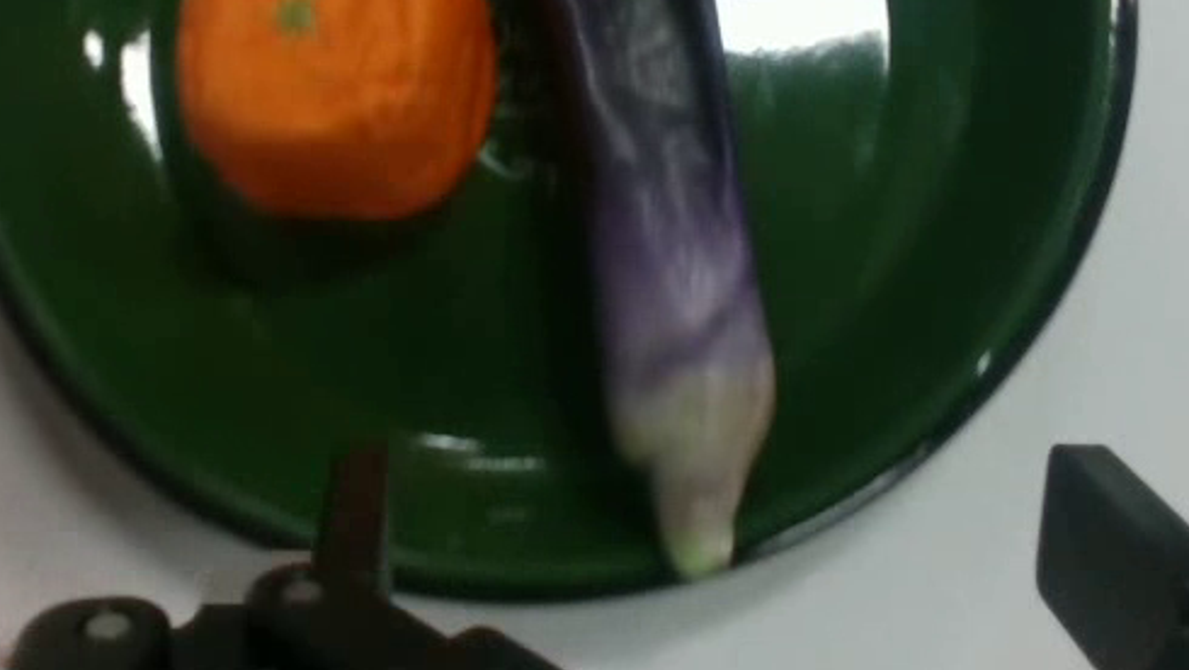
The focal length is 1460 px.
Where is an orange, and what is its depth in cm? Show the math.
Location: (333, 61)
Edges: (178, 47), (493, 47)
Size in the image = 493 - 178 = 315 px
Real size ≈ 6.2 cm
Depth = focal length × real size / size in the image = 1460 × 6.2 / 315 = 28.7 cm
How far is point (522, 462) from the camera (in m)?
0.29
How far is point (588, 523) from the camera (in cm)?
27.6
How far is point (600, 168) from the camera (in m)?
0.28
